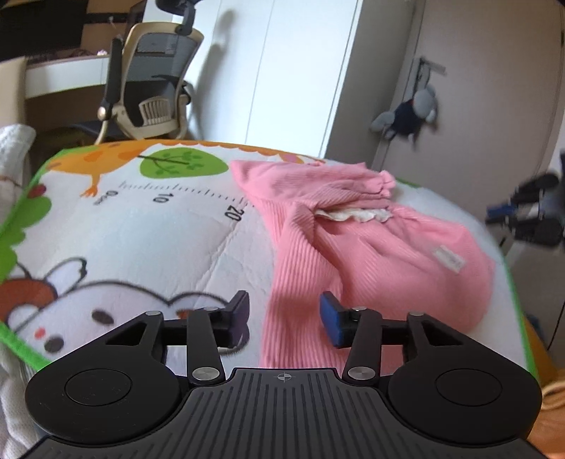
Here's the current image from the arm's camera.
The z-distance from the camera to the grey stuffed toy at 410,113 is 0.996m.
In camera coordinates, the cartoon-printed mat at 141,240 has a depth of 0.248m.
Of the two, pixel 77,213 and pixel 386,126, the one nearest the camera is pixel 77,213.
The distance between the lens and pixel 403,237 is 0.342m.
